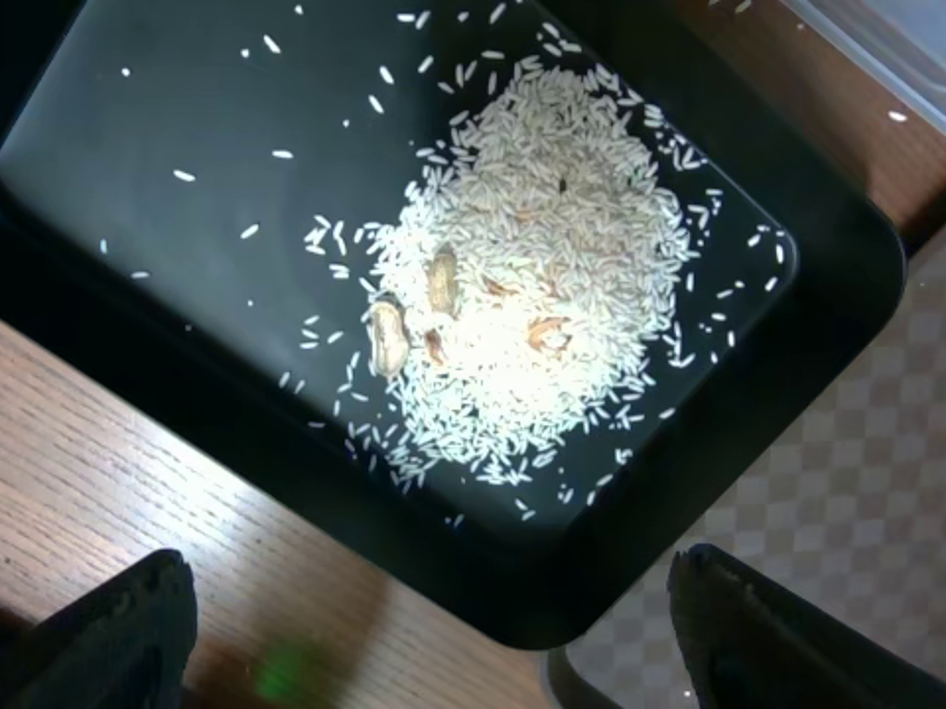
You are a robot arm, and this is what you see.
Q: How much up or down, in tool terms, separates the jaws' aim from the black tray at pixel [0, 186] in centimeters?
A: up 2.9 cm
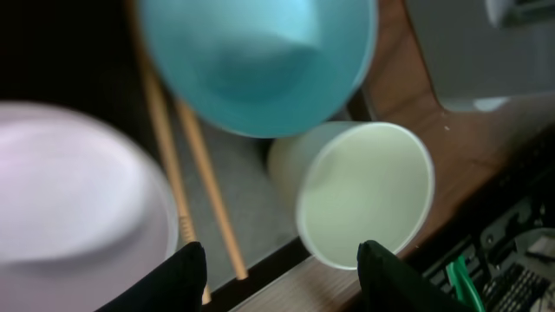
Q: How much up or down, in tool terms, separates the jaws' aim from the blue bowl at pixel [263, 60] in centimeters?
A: up 4.7 cm
